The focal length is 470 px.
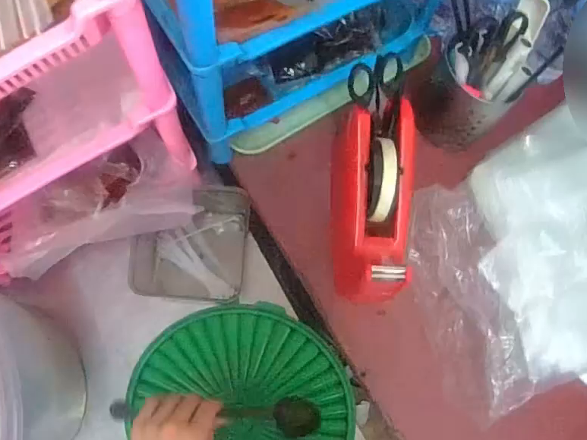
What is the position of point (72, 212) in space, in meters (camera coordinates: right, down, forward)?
(-0.214, -0.007, 0.420)

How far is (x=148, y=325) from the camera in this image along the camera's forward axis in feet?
1.610

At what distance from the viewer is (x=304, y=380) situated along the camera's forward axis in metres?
0.482

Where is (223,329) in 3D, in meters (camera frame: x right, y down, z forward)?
(-0.075, 0.119, 0.495)

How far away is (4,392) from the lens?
0.260 meters

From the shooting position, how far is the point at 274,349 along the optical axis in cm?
49.1

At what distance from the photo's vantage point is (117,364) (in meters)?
0.482

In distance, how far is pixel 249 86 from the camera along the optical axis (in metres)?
0.511

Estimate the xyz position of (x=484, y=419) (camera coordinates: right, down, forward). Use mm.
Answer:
(215, 220, 454)

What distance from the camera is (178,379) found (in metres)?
0.481

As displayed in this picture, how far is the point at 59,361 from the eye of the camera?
477 mm

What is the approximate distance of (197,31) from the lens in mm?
292
